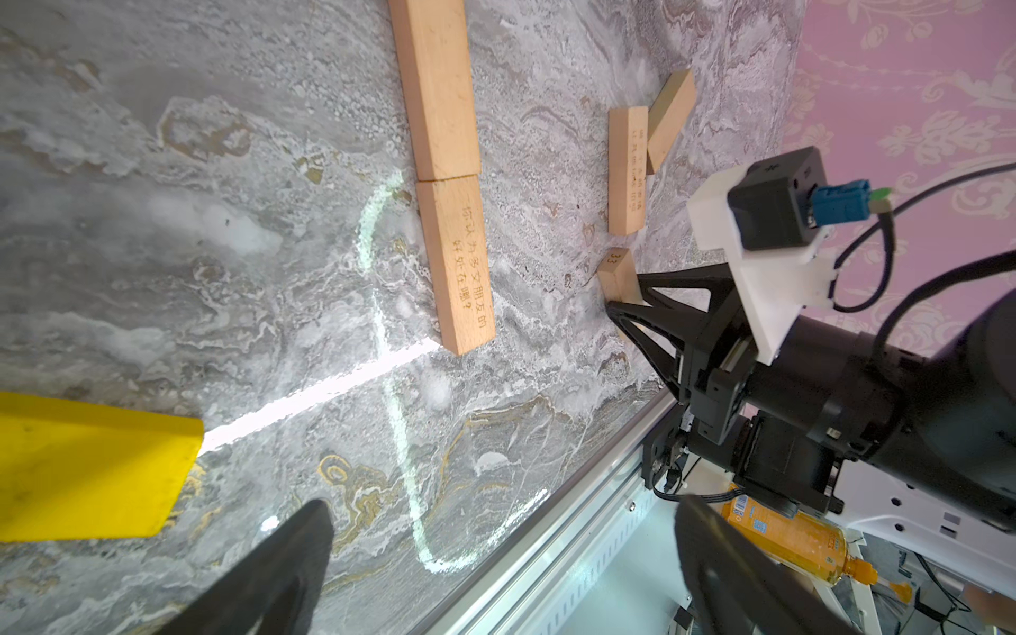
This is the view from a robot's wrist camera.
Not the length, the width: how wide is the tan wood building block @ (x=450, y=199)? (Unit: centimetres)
about 2.7 cm
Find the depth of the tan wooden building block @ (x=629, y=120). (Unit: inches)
about 8.8 in
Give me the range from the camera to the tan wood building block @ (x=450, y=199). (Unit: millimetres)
about 149 mm
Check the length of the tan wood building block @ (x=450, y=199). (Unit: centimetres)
about 7.3 cm
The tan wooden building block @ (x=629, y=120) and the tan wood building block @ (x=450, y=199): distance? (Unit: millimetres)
about 142 mm
